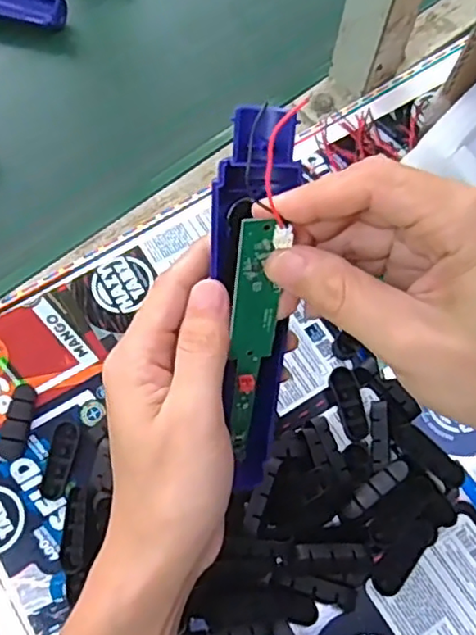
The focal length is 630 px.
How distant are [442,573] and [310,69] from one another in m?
0.403

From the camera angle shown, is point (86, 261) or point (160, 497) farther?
point (86, 261)

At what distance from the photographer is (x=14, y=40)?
54.5cm

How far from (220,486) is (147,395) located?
47 mm

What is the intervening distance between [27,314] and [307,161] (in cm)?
23.8

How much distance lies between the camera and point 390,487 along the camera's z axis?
1.205 feet

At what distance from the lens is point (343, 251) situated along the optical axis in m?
0.259

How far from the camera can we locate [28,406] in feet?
1.312

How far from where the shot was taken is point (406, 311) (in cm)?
22.4

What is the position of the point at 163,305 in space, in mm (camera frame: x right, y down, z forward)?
(-32, -5, 269)

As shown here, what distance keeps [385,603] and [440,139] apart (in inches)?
11.19

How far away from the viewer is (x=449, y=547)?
0.383 m

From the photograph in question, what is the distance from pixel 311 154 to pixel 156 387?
0.971 feet

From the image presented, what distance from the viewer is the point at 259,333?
0.266 metres

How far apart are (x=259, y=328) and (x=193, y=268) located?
0.041 metres

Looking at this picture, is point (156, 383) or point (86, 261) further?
point (86, 261)

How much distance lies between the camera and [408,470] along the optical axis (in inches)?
14.67

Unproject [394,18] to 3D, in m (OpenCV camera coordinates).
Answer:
(0.111, -0.214, 0.449)

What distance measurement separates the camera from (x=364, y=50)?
0.476 m

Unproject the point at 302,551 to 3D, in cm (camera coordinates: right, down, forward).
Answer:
(3.6, 13.3, 35.8)
